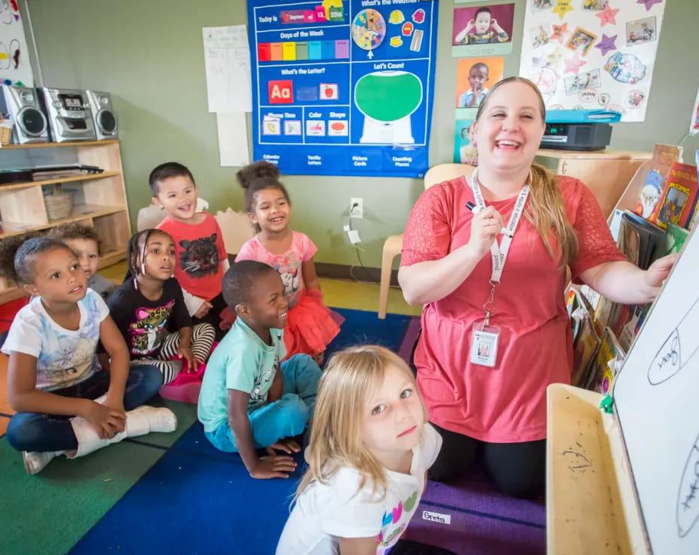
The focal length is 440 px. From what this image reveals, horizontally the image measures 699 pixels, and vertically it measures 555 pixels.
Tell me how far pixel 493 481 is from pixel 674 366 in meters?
0.99

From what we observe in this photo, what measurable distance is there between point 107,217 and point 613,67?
364 cm

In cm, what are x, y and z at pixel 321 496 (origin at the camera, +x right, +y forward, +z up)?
(-5, 79, -39)

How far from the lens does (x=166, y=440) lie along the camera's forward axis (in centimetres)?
158

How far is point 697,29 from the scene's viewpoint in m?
2.12

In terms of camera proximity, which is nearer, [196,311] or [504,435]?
[504,435]

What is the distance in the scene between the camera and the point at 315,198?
121 inches

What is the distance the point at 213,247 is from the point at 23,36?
2685 mm

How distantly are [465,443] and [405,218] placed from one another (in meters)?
1.82

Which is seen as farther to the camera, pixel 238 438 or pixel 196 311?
pixel 196 311

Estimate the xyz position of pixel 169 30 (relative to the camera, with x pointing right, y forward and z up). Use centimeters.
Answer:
(-125, 307, 171)

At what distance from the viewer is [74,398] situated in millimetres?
1433

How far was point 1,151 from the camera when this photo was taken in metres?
3.21

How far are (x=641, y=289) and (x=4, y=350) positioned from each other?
69.1 inches

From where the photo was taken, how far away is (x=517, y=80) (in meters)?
1.13

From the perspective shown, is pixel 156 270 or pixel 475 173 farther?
pixel 156 270

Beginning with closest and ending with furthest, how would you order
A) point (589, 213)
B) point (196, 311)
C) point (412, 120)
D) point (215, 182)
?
1. point (589, 213)
2. point (196, 311)
3. point (412, 120)
4. point (215, 182)

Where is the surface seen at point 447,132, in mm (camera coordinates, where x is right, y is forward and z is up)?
(592, 2669, 878)

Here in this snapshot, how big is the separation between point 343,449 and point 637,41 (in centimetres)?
251

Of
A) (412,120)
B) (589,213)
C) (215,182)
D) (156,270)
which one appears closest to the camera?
(589,213)

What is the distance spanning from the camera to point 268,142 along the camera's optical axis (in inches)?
120

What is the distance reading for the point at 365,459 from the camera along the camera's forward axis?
796 millimetres

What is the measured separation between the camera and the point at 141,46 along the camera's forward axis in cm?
318
